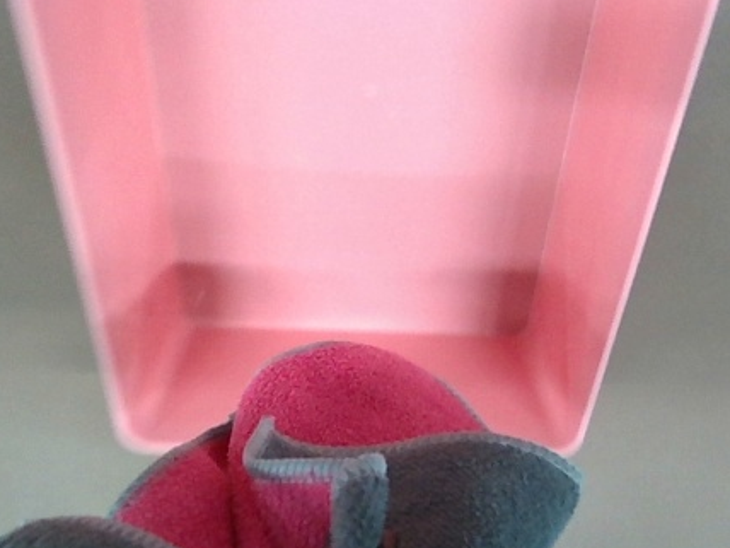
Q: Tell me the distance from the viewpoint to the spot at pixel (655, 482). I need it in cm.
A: ~49.6 centimeters
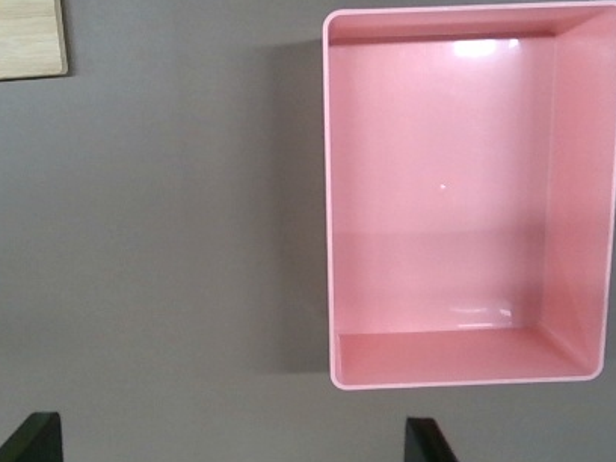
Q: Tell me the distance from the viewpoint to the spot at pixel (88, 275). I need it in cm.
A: ~59.1 centimeters
